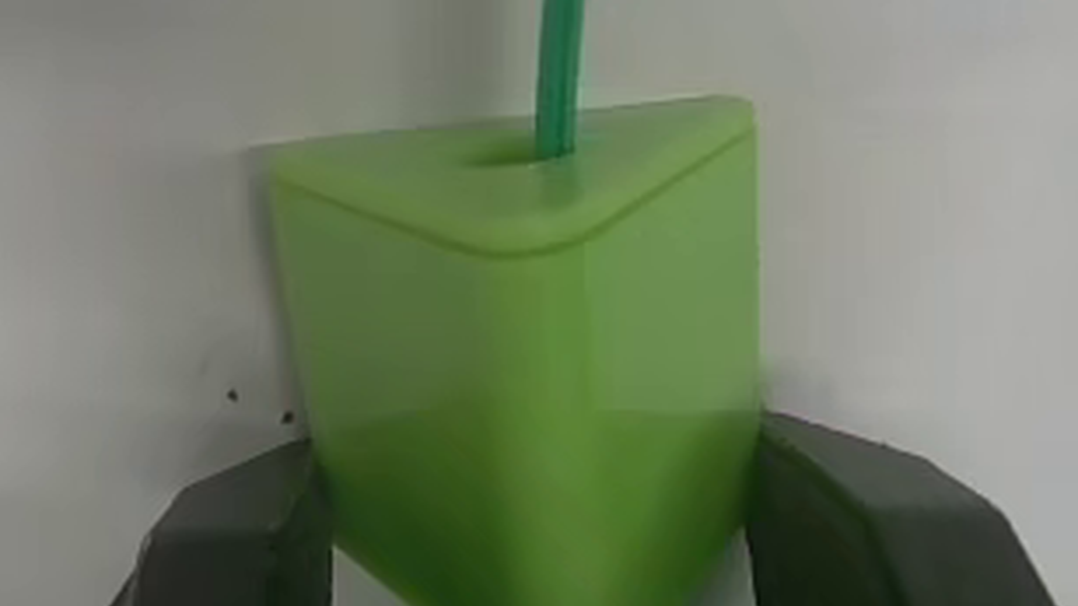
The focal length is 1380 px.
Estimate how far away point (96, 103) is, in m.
0.10
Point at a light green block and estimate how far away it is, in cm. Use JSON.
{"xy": [523, 334], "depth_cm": 7.4}
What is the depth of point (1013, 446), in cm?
10.5
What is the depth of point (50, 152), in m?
0.10
